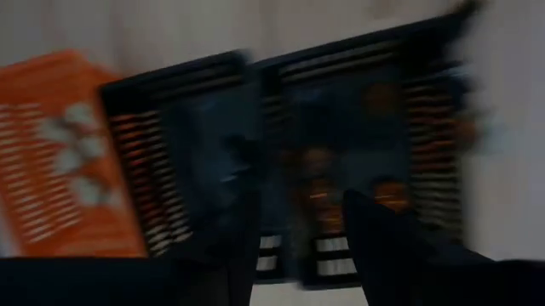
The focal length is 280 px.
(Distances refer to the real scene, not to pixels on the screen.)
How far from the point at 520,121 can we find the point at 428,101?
7.1 centimetres

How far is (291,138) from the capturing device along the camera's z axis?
0.715ft

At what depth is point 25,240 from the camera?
0.741 ft

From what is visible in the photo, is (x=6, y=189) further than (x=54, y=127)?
No

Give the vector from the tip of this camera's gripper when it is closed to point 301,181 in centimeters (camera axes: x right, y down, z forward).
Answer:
(1.0, 0.2, 11.1)

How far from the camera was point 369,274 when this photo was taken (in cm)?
8.3

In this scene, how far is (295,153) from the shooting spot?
0.219 metres

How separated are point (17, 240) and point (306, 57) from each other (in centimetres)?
26.6

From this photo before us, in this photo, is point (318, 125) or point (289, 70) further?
point (318, 125)

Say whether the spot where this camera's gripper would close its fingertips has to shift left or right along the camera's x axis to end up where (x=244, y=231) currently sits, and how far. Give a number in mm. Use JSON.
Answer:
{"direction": "left", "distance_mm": 19}

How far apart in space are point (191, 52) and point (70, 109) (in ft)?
0.398

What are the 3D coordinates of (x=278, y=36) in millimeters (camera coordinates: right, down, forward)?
(2, -89, 205)

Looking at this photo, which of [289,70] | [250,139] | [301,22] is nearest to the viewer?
[289,70]

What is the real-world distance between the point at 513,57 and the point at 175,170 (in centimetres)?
26.5

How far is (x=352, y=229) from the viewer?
95 millimetres

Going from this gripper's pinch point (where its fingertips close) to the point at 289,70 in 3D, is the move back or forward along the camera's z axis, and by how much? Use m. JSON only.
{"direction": "forward", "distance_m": 0.067}

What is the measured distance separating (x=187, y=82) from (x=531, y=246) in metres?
0.282

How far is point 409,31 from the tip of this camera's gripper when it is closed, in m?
0.112

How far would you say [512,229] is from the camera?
0.679ft

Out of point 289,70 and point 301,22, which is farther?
point 301,22

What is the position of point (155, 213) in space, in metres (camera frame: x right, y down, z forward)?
(-0.093, 0.045, 0.214)

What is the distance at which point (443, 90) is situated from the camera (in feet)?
0.551

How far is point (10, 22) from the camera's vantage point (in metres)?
0.237

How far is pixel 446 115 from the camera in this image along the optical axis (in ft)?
0.553

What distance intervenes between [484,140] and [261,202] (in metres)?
0.174

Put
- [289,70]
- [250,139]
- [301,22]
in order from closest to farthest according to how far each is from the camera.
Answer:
1. [289,70]
2. [301,22]
3. [250,139]

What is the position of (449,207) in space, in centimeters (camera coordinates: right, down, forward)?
(11.4, 3.4, 18.0)
